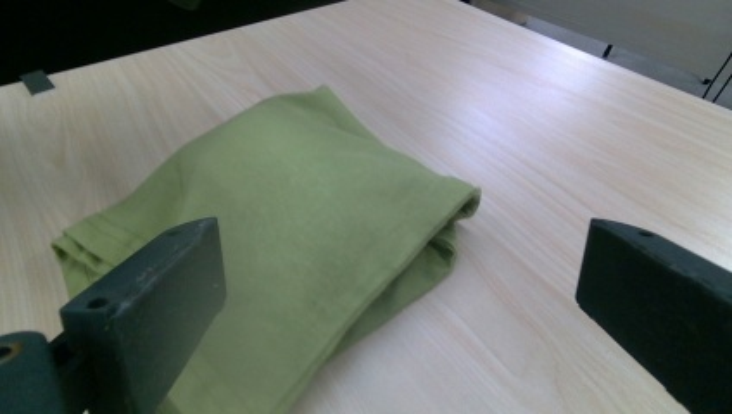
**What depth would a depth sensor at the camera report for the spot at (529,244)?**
0.246 m

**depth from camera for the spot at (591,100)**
0.367 m

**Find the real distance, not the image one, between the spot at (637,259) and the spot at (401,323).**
0.150 m

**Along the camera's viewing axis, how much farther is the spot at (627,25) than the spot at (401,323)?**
1.052 m

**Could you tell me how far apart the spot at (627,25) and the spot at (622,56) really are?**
0.669 m

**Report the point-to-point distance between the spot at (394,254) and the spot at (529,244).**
0.108 m

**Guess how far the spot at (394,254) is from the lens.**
0.191 m

